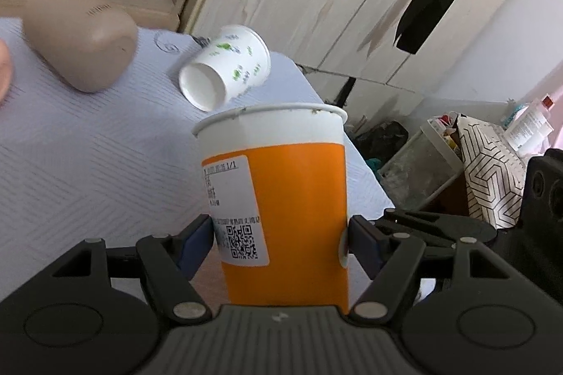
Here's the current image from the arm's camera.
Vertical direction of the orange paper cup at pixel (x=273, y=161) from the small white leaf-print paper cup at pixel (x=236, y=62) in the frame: down
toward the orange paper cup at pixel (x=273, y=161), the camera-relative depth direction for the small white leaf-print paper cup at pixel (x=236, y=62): closer
